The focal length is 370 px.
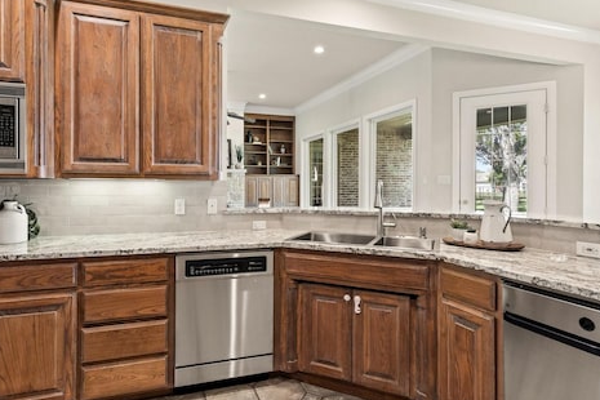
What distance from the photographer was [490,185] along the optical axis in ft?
13.9

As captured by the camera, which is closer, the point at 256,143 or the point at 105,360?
the point at 105,360

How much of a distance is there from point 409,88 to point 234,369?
12.3 feet

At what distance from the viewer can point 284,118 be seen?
7.82m

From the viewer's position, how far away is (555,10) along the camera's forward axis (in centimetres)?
360

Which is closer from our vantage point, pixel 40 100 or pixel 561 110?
pixel 40 100

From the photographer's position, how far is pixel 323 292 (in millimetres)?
2245

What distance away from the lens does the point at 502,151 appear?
4.26 m

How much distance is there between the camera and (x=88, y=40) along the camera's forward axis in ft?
6.84

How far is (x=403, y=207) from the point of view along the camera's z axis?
5.08 metres

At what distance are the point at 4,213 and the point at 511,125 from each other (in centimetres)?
467

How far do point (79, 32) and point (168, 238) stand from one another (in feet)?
4.48

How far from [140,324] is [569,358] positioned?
1.94 meters

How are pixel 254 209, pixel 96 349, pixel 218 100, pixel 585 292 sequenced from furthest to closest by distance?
1. pixel 254 209
2. pixel 218 100
3. pixel 96 349
4. pixel 585 292

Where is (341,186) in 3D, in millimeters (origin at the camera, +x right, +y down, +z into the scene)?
(680, -238, 6416)

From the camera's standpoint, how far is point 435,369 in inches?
79.2

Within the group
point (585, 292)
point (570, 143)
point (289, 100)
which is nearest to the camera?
point (585, 292)

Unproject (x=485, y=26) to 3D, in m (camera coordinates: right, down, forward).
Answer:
(1.69, -1.60, 3.51)

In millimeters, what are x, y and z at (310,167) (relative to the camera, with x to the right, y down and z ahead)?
(176, -671, 7476)

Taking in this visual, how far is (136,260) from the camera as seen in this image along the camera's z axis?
1979 mm

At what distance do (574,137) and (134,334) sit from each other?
14.8ft

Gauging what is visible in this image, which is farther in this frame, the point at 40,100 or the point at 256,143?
the point at 256,143

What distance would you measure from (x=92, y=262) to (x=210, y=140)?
1044mm
